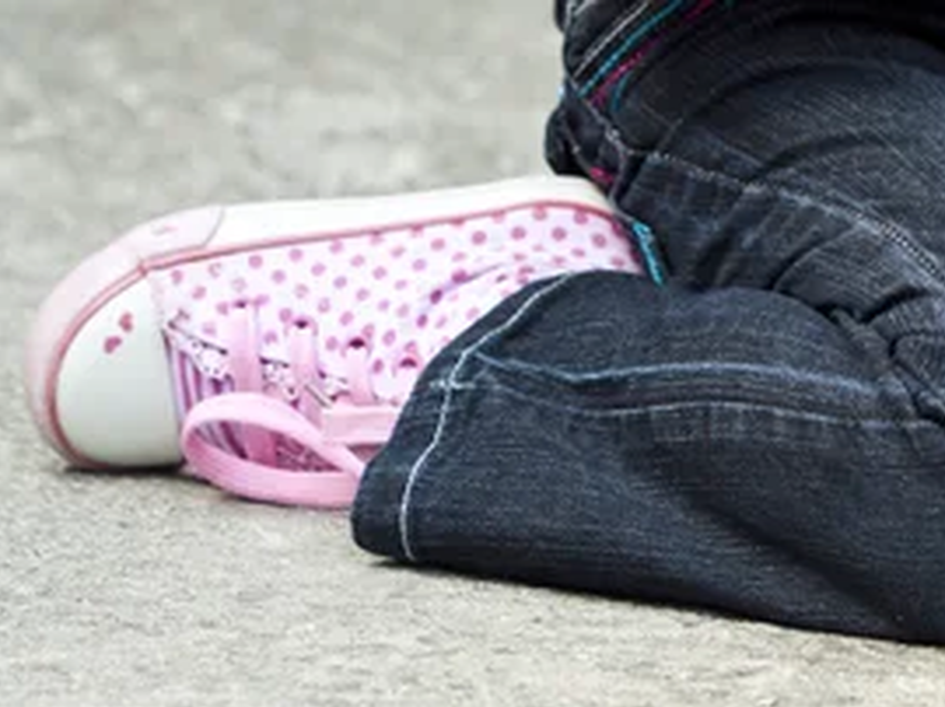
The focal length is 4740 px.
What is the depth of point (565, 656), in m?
1.32
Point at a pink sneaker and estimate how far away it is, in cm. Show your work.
Position in the image: (288, 327)
Endpoints: (36, 411), (617, 222)
Apparent size = sqrt((617 - 36)**2 + (411 - 222)**2) = 611 px
Actual size ~ 19.0 cm
Depth = focal length * actual size / apparent size = 4740 * 19.0 / 611 = 147.4 cm
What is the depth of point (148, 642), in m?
1.31
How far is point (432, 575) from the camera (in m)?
1.39
